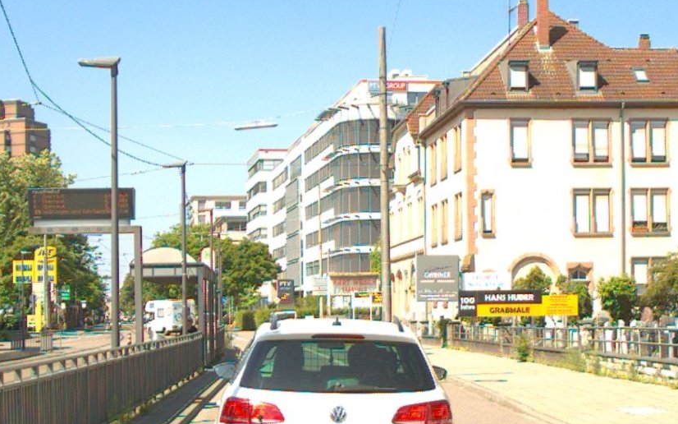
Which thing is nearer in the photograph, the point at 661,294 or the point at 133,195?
the point at 133,195

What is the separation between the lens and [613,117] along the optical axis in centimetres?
6778

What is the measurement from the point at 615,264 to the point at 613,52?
11.4 meters

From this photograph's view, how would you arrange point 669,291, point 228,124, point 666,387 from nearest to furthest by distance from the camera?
point 666,387
point 228,124
point 669,291

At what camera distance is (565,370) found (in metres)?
30.8

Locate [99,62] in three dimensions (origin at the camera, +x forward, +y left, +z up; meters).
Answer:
(18.06, 3.23, 1.93)

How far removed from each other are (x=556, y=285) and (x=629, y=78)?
57.5 feet

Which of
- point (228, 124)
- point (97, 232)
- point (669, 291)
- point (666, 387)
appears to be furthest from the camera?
point (669, 291)

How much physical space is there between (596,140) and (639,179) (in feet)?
9.52

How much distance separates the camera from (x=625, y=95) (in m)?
67.4

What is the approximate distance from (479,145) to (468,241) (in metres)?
4.58

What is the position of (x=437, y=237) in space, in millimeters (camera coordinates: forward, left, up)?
(74059, -5531, -1387)

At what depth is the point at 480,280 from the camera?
5612 cm

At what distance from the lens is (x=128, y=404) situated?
57.0 feet

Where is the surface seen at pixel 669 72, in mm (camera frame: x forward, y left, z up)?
(69348, -17082, 6818)

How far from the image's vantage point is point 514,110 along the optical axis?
66.7 m

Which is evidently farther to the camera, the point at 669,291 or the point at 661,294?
the point at 669,291

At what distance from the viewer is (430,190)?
76.4 m

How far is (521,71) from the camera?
220ft

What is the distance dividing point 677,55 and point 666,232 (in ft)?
30.6

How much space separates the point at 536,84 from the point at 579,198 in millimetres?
5973

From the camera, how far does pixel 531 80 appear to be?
67871 mm
